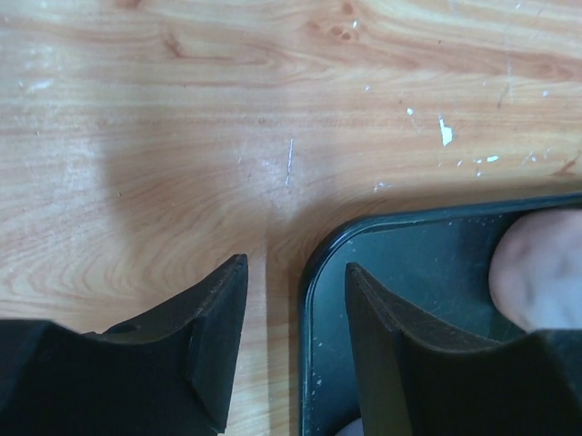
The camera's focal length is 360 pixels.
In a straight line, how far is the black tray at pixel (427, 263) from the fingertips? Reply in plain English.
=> Approximately 101 mm.
